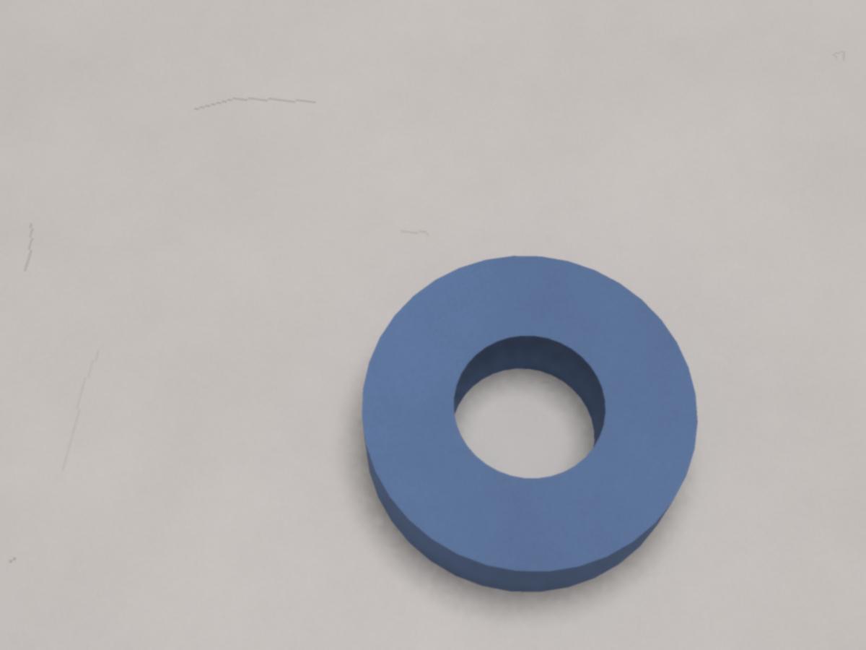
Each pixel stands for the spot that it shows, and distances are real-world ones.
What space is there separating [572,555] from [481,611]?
0.027m

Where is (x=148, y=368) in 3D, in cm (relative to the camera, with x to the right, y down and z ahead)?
(-6.5, 1.0, 29.1)

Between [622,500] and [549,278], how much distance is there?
2.05 inches

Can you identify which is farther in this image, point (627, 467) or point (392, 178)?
point (392, 178)

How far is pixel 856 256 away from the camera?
0.305 meters

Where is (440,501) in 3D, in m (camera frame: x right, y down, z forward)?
(0.002, 0.036, 0.259)

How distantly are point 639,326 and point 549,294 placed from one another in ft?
0.068

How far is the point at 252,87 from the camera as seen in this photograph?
0.323 m

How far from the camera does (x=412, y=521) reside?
25.8 centimetres

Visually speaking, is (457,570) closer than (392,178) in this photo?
Yes

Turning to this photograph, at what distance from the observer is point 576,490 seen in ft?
0.855

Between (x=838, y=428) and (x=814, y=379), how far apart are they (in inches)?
0.49

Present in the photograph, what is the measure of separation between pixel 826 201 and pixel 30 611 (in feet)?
0.678

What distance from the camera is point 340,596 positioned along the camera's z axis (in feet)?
0.887

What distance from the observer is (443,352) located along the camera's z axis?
10.74 inches

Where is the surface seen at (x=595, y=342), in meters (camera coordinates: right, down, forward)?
(0.035, 0.004, 0.274)

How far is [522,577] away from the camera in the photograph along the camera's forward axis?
259 mm

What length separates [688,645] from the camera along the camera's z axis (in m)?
0.267

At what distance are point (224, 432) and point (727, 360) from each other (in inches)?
4.56

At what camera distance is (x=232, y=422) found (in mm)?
286
